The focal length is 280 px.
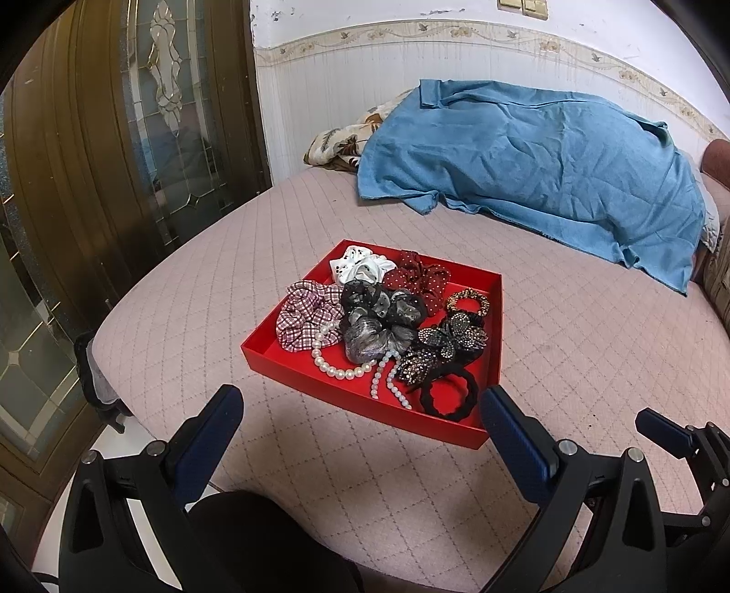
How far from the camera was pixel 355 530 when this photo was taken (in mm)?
167

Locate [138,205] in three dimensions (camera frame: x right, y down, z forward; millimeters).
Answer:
(-710, -317, 634)

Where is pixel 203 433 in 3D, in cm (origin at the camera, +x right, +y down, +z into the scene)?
(-5.1, 4.0, 7.2)

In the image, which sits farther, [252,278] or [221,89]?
[221,89]

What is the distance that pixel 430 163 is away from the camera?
0.589m

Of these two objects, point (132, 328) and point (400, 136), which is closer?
point (132, 328)

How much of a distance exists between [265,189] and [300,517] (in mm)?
1250

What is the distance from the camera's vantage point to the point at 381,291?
0.280 m

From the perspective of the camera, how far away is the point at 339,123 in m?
0.941

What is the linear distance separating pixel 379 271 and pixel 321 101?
978 millimetres

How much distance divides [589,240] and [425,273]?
0.473m

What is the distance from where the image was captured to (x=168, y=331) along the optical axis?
33.1 centimetres

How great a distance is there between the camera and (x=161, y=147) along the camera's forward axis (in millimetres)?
631

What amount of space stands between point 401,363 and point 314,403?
0.300 feet

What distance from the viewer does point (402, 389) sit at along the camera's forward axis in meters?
0.253

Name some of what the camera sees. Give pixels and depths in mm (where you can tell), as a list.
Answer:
- pearl strand [340, 373]
- black hair tie [450, 395]
- pink bed [570, 365]: 266 mm
- red tray [292, 372]: 239 mm

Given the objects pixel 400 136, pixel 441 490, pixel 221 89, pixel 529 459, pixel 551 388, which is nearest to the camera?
pixel 529 459

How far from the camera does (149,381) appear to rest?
0.886 ft
